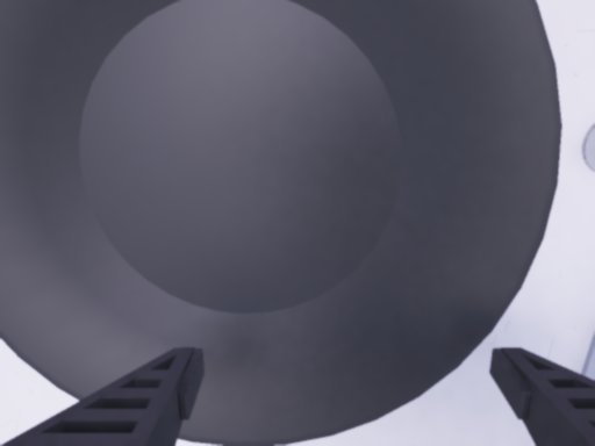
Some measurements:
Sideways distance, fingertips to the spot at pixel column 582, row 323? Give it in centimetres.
right 9.5 cm
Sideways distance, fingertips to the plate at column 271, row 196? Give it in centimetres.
left 2.1 cm
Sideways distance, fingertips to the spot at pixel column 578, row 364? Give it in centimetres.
right 9.6 cm
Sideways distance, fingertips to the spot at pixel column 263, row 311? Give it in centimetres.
left 2.5 cm
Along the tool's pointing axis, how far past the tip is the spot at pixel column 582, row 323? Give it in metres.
0.061 m
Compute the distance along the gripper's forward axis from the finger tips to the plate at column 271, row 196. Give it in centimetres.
6.1 cm
